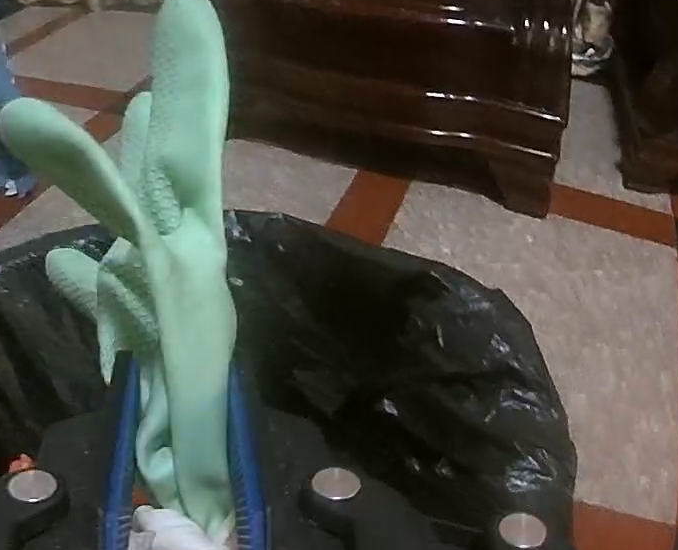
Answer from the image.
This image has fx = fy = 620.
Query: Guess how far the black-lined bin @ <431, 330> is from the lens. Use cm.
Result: 26.0cm
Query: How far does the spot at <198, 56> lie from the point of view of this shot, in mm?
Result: 131mm
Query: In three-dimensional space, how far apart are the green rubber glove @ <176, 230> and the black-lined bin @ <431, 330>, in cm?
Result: 16.3cm
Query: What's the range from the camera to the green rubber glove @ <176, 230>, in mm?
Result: 117mm
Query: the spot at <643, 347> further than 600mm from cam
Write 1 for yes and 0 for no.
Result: 1
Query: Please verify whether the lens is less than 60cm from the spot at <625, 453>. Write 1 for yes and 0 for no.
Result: 0
